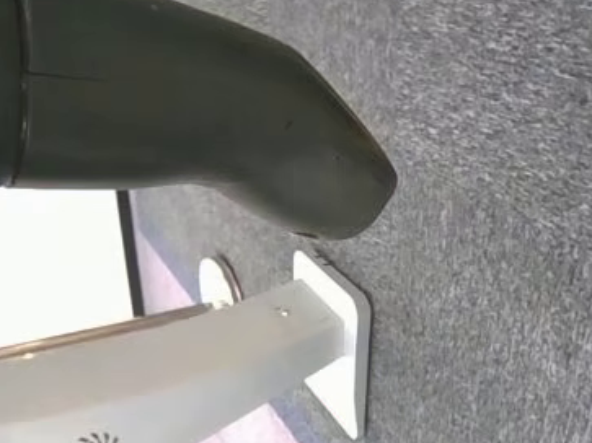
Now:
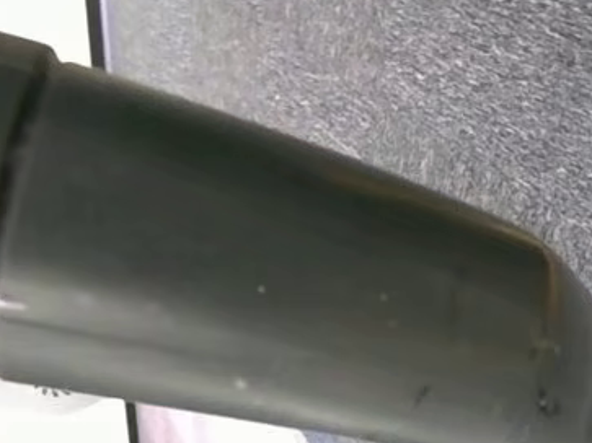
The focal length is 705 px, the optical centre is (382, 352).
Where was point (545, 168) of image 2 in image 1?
[567, 206]
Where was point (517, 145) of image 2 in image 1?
[537, 187]
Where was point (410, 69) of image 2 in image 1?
[422, 124]
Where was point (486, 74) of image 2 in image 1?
[499, 121]
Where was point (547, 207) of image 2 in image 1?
[573, 245]
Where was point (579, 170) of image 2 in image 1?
out of view
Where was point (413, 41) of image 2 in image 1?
[423, 98]
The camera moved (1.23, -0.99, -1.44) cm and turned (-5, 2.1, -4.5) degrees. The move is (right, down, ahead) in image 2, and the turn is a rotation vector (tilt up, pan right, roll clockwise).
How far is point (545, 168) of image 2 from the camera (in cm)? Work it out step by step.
Match in image 1: (567, 206)
Lens distortion: small
Corrected for the turn = (567, 206) rotated by (5, -2.1, 4.5) degrees = (557, 157)
Disparity in x = 557 - 545 = 12 px
Pixels from centre = 557 - 382 = 175 px
Depth = (focal length * move right - pixels from centre * move ahead) / disparity = (705 * 1.23 - 175 * (-1.44)) / 12 = (867.15 - (-252)) / 12 = 1119.15 / 12 = 93.3 cm
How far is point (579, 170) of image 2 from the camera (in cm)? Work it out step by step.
Match in image 1: out of view, so can't triangulate
Estimated depth: about 89.7 cm
